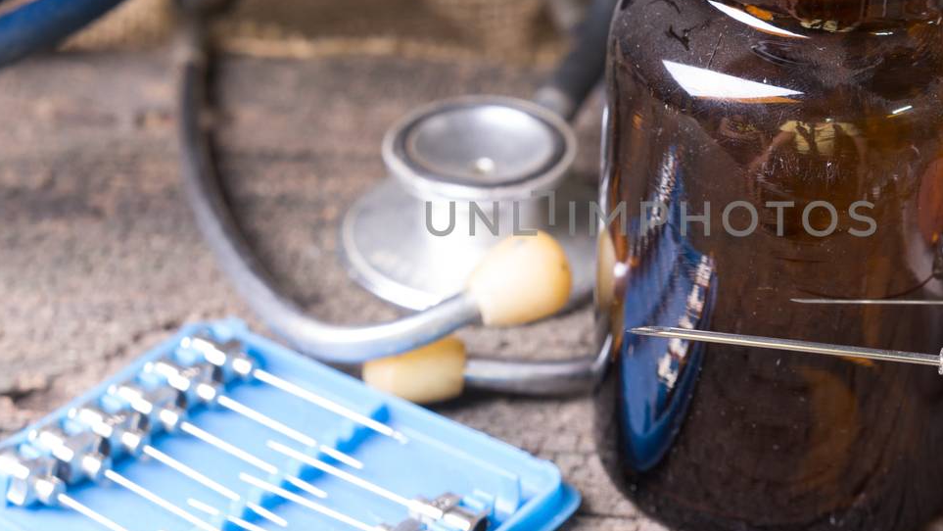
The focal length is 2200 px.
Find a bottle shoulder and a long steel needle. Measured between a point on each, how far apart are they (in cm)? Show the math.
Bottle shoulder: at (804, 52), depth ~ 30.1 cm
Long steel needle: at (788, 345), depth ~ 30.7 cm
Difference in the image plane ~ 4.1 cm
Depth difference = 30.7 - 30.1 = 0.6 cm
Straight-line distance = sqrt(difference in the image plane**2 + depth difference**2) = sqrt(4.1**2 + 0.6**2) = 4.1 cm
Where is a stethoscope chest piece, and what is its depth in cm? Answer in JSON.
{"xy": [466, 198], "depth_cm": 37.7}
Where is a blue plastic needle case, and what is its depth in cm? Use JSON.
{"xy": [255, 513], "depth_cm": 33.4}
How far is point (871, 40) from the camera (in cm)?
30.3
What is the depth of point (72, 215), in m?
0.41
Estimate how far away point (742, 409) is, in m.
0.32
